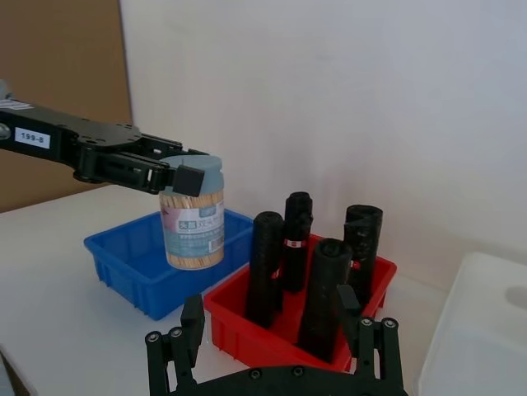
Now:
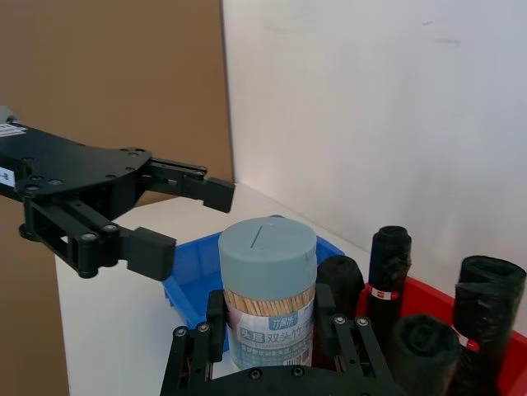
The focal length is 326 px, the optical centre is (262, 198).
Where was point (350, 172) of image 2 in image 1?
[255, 159]
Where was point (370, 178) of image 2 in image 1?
[272, 163]
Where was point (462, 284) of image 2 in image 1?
[348, 223]
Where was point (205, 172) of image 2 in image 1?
[181, 145]
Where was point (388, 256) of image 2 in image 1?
[298, 212]
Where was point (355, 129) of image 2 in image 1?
[258, 122]
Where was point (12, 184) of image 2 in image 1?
[47, 146]
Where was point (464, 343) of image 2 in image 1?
[351, 264]
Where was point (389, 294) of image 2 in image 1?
[299, 243]
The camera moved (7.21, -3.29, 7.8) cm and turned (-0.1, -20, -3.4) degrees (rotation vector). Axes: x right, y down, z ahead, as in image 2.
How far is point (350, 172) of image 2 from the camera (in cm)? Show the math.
In image 1: (255, 159)
Lens distortion: small
Without the rotation = (255, 159) rotated by (0.1, 20, 3.4) degrees = (375, 159)
Disparity in x = 375 - 350 = 25 px
Pixels from centre = 375 - 262 = 113 px
Depth = (focal length * move right - pixels from centre * move ahead) / disparity = (326 * 7.21 - 113 * 7.8) / 25 = (2350.46 - 881.4) / 25 = 1469.06 / 25 = 58.8 cm
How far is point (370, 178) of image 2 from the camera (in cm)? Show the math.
In image 1: (272, 163)
Lens distortion: small
Without the rotation = (272, 163) rotated by (0.1, 20, 3.4) degrees = (394, 164)
Disparity in x = 394 - 370 = 24 px
Pixels from centre = 394 - 262 = 132 px
Depth = (focal length * move right - pixels from centre * move ahead) / disparity = (326 * 7.21 - 132 * 7.8) / 24 = (2350.46 - 1029.6) / 24 = 1320.86 / 24 = 55.0 cm
